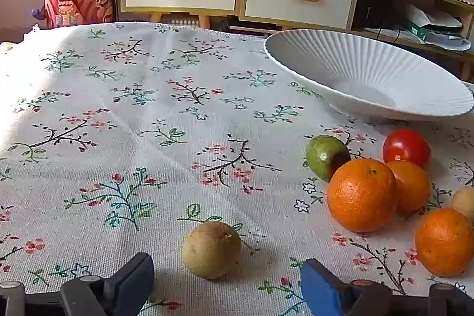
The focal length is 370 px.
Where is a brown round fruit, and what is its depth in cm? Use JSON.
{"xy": [211, 249], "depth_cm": 15.0}
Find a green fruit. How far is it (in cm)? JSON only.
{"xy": [327, 155], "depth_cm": 21.6}
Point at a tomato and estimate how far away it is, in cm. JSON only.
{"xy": [405, 147], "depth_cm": 22.9}
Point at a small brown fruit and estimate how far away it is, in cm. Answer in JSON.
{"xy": [469, 204], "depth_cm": 19.5}
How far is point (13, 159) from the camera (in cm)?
20.6
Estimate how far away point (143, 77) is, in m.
0.326
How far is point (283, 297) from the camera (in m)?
0.156
